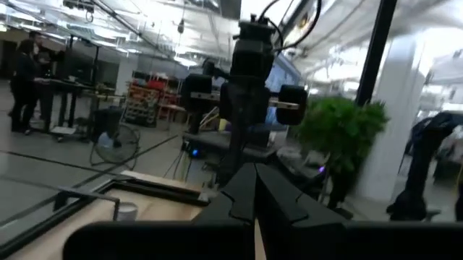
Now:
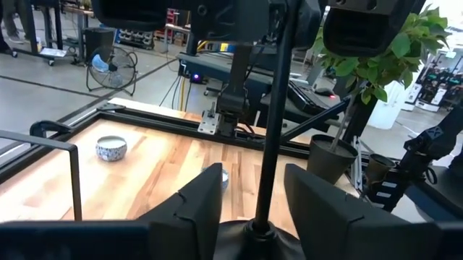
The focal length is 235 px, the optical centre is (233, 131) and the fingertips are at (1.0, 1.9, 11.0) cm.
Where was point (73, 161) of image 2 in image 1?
[114, 209]
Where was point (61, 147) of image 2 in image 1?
[106, 198]
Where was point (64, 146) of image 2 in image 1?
[111, 198]
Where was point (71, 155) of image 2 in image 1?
[116, 206]
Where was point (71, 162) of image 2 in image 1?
[113, 209]
